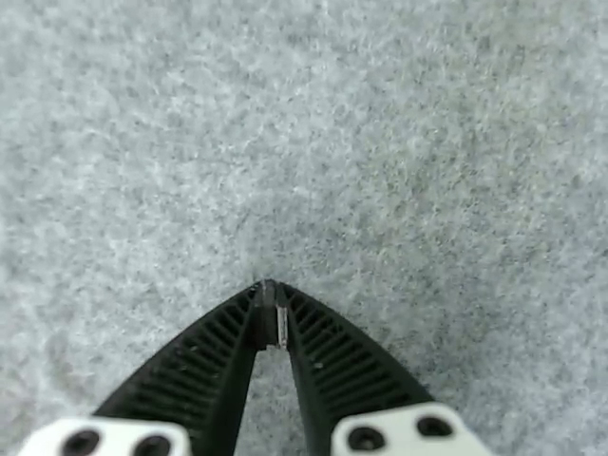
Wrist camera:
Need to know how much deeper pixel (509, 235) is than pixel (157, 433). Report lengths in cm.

4.9 centimetres

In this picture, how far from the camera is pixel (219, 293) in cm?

11.5 centimetres

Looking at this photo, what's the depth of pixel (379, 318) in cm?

12.1 centimetres

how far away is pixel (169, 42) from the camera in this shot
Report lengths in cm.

10.4 centimetres

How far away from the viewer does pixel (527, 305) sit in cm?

12.6 centimetres

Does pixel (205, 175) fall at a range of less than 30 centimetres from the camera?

yes

